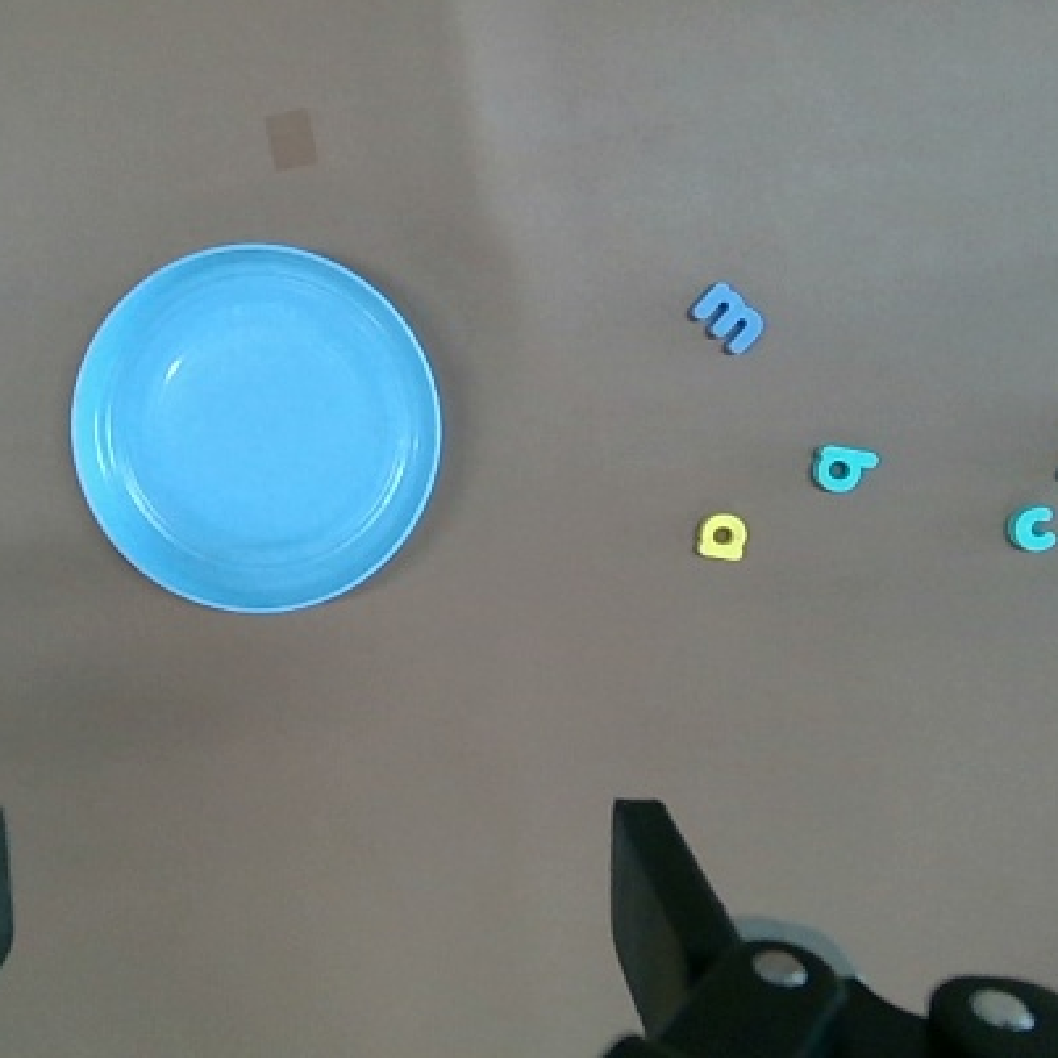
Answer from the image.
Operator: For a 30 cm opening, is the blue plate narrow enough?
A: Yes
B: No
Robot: A
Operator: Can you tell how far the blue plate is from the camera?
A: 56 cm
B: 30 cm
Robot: A
